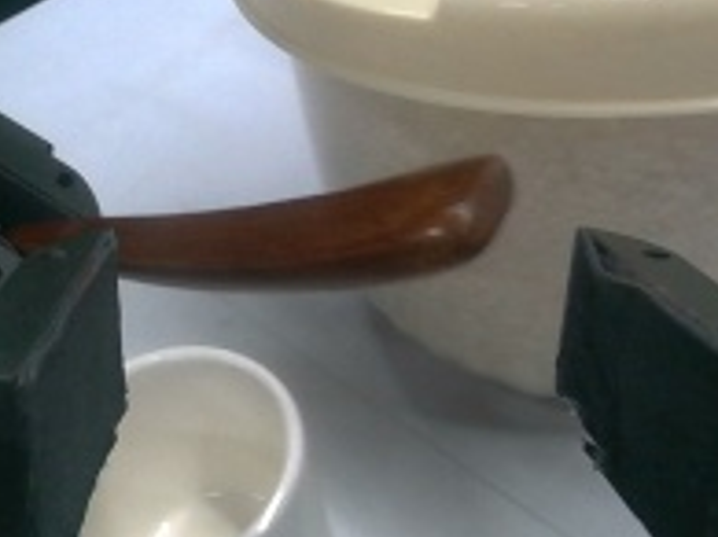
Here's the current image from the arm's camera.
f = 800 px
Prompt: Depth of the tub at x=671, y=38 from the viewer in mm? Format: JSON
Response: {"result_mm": 136}

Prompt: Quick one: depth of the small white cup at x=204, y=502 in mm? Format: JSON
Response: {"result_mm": 232}

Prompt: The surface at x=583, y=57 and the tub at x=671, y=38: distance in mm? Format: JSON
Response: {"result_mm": 14}

